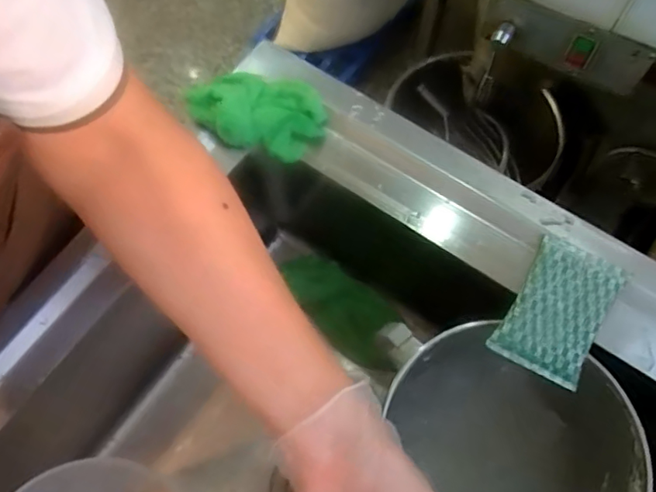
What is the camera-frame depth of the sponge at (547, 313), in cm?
49.6
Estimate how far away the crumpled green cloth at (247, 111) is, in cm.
55.7
